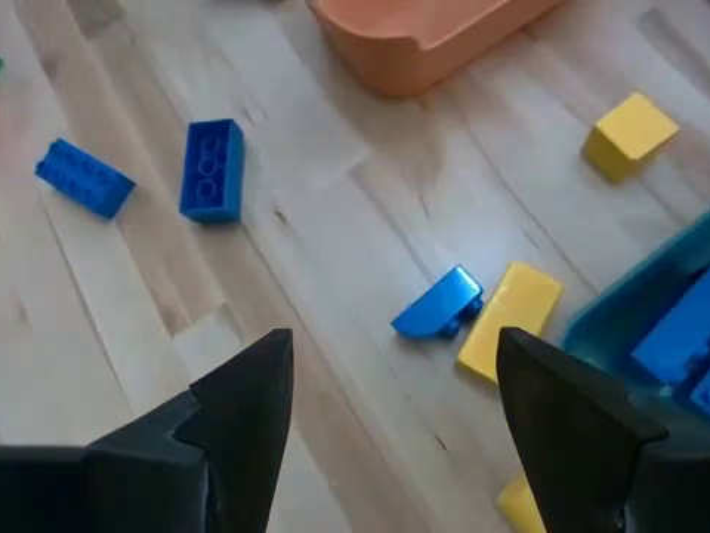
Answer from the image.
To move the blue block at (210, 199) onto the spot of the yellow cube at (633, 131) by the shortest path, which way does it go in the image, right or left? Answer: right
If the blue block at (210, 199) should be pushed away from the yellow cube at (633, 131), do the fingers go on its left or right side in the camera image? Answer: right
